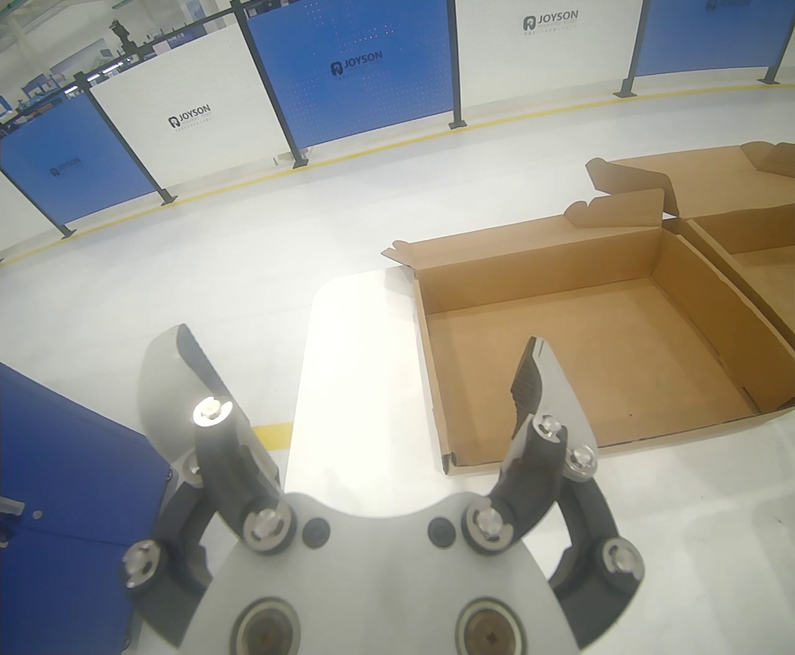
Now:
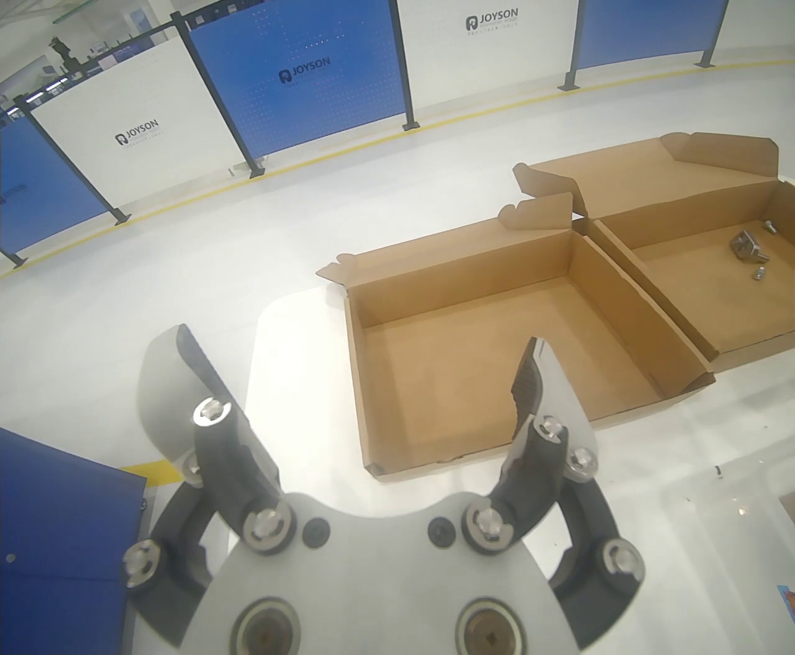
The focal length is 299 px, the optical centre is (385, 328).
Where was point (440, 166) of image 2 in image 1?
[485, 166]
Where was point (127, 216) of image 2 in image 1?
[173, 197]
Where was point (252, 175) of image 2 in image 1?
[295, 165]
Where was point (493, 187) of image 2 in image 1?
[544, 189]
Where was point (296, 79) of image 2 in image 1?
[347, 71]
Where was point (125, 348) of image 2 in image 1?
[163, 323]
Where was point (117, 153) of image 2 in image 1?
[168, 135]
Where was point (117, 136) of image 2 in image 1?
[170, 119]
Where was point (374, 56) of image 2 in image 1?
[426, 52]
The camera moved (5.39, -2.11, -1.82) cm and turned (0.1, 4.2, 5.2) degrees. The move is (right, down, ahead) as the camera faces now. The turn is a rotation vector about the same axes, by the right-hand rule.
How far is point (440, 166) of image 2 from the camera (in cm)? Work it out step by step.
Same point in image 1: (485, 166)
Lens distortion: small
Corrected for the turn = (485, 166) rotated by (-0.1, -4.2, -5.2) degrees = (447, 163)
Disparity in x = 447 − 440 = 7 px, too small to triangulate
Depth ≈ 215.8 cm
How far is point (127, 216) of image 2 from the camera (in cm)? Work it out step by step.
Same point in image 1: (173, 197)
Lens distortion: too large to triangulate
Depth ≈ 281.2 cm
